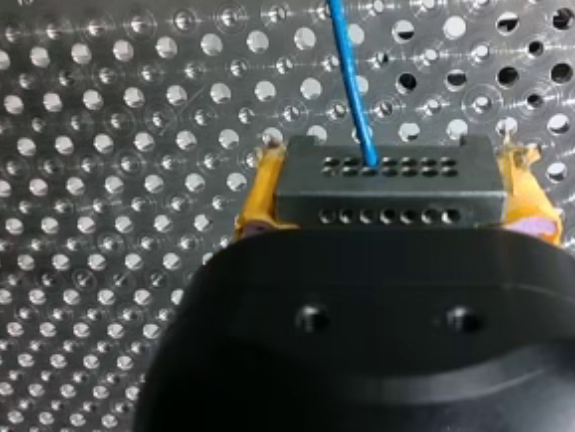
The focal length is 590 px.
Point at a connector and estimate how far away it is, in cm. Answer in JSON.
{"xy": [388, 202], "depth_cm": 11.1}
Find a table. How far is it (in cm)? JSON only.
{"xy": [100, 104], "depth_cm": 26.7}
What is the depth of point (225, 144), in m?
0.266
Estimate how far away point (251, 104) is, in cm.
25.6
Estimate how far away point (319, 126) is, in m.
0.255
